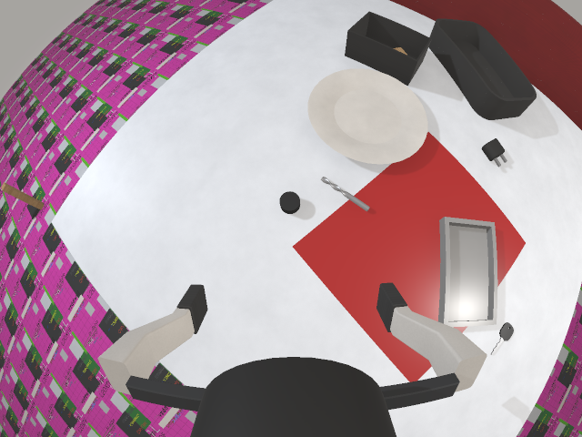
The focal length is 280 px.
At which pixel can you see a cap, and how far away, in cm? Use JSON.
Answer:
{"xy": [289, 202], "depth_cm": 38.1}

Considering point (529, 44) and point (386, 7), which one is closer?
point (529, 44)

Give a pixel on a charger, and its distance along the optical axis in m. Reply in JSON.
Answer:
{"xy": [494, 151], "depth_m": 0.384}

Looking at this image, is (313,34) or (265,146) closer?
(265,146)

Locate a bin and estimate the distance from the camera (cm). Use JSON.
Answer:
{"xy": [384, 54], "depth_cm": 42.3}

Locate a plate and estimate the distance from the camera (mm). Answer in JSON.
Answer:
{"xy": [367, 116], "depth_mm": 431}

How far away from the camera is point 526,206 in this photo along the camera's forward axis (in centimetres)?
37.4

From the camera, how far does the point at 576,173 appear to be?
1.270 feet

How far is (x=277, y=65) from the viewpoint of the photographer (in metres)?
0.482

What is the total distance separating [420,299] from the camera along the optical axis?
0.345 meters

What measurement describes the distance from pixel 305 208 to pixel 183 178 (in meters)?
0.200

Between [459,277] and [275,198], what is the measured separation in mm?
296

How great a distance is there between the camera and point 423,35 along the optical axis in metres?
0.418

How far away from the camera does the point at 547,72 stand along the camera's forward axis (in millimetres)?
400

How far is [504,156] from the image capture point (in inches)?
15.36

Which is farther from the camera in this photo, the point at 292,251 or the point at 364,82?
the point at 364,82

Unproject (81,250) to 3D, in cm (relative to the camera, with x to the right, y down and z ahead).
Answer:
(-37.2, 5.7, 39.2)

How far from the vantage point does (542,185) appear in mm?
384

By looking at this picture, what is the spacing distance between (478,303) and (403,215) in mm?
181

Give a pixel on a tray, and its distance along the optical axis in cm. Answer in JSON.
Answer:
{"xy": [467, 272], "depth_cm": 34.8}

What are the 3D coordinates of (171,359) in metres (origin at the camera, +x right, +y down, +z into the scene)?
(-0.172, 0.202, 0.337)

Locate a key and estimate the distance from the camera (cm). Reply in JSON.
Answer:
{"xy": [504, 335], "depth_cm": 31.3}

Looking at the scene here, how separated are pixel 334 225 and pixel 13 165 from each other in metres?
2.802
